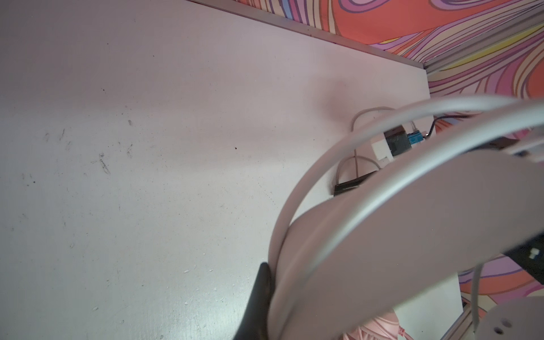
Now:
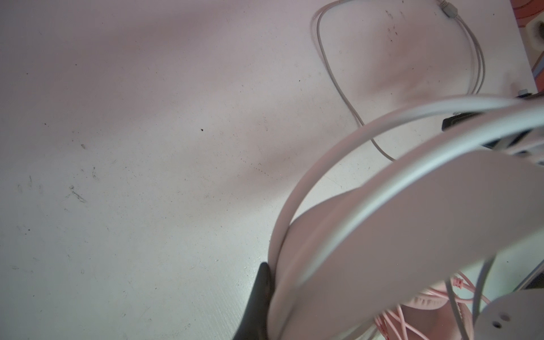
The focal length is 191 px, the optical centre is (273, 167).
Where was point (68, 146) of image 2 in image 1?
[115, 117]
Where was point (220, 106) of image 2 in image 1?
[254, 135]
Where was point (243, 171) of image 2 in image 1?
[257, 194]
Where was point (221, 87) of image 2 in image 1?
[260, 121]
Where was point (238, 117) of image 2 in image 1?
[265, 149]
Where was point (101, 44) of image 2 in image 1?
[180, 50]
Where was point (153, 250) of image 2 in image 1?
[155, 243]
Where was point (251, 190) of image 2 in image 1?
[258, 212]
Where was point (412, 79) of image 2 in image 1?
[382, 167]
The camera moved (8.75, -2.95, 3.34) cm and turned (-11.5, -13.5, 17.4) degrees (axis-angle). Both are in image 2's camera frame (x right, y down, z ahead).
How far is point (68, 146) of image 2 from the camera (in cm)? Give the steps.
Same point in image 1: (115, 117)
Lens distortion: small
Corrected for the turn = (115, 117) rotated by (11.5, 13.5, -17.4) degrees = (162, 125)
Shift in x = 162 − 68 = 94 px
Pixels from centre = 162 − 273 = -111 px
Depth = (focal length × move right − pixels from centre × move ahead) / shift = (191 × 8.75 − (-111) × 3.34) / 94 = (1671.25 − (-370.74)) / 94 = 2041.99 / 94 = 21.7 cm
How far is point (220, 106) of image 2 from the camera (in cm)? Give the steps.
Same point in image 1: (254, 135)
Lens distortion: small
Corrected for the turn = (254, 135) rotated by (11.5, 13.5, -17.4) degrees = (284, 95)
Shift in x = 284 − 220 = 64 px
Pixels from centre = 284 − 273 = 11 px
Depth = (focal length × move right − pixels from centre × move ahead) / shift = (191 × 8.75 − 11 × 3.34) / 64 = (1671.25 − 36.74) / 64 = 1634.51 / 64 = 25.5 cm
